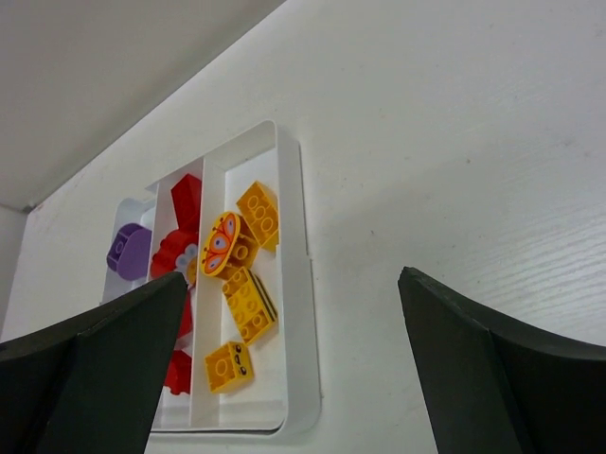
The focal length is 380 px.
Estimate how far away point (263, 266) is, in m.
0.345
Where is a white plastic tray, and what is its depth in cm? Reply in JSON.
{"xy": [287, 278], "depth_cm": 28.5}
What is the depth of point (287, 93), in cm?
41.0
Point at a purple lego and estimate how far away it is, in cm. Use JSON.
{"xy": [129, 251], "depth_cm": 42.0}
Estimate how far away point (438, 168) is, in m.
0.281
